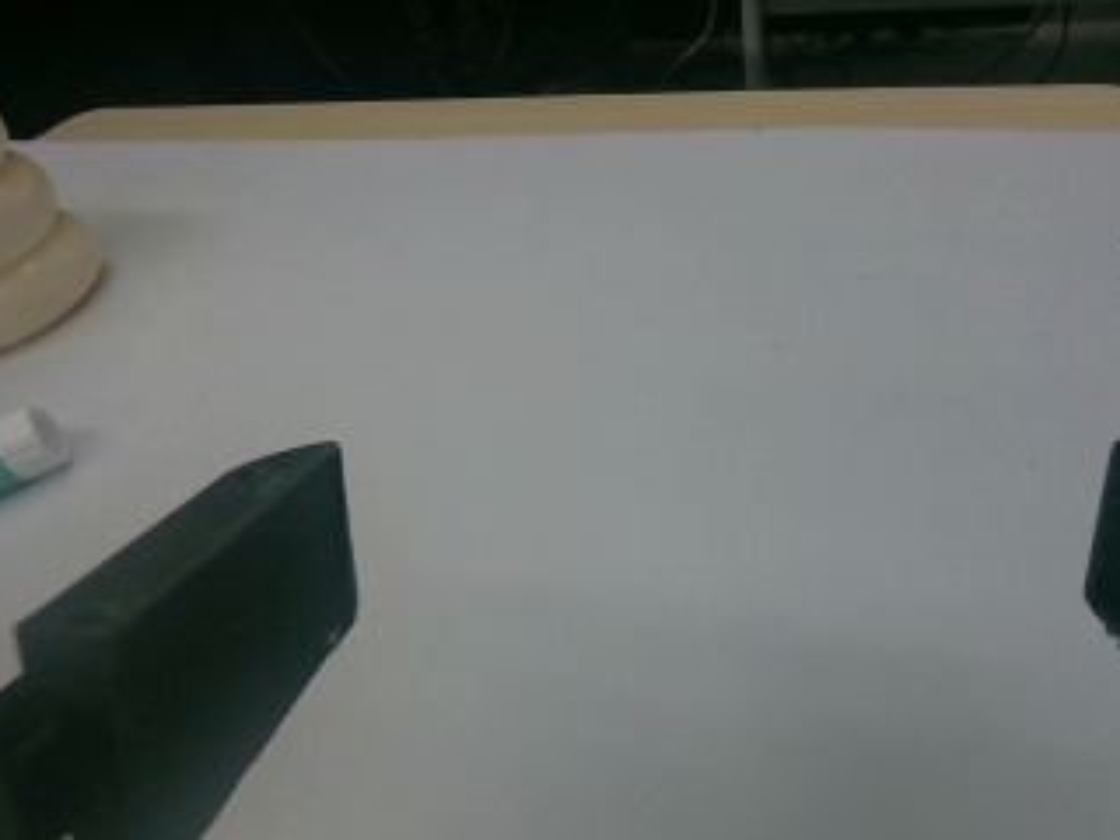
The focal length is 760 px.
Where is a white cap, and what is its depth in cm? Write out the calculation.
Pixel: (26, 439)
Endpoints: (15, 415), (43, 471)
Span in pixels = √((43 - 15)² + (471 - 415)²) = 63 px
Real span ≈ 2.3 cm
Depth = focal length · real span / span in pixels = 760 · 2.3 / 63 = 27.7 cm
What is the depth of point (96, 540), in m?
0.266
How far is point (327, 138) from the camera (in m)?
0.525
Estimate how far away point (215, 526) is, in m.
0.069
